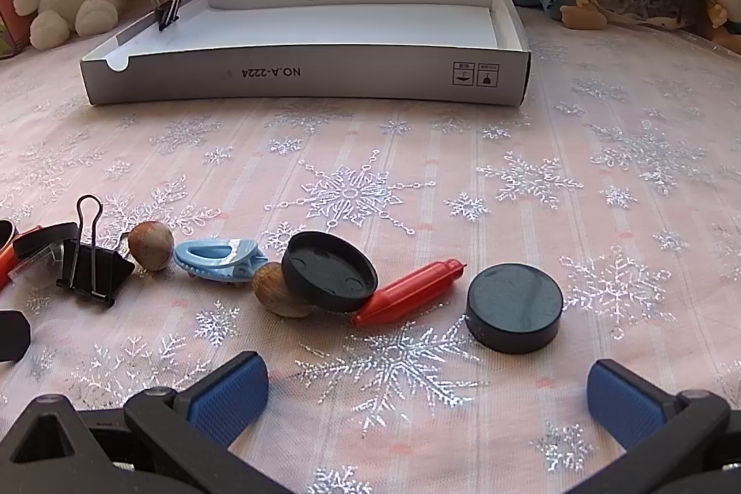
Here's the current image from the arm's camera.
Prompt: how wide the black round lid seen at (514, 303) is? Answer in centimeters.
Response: ~3.2 cm.

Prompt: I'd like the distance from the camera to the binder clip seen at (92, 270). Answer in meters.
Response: ~0.166 m.

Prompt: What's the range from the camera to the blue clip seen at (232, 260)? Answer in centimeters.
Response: ~17.1 cm.

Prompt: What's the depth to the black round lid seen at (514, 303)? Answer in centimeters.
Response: ~16.8 cm.

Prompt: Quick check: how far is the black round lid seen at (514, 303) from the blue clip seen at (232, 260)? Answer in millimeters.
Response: ~100 mm.

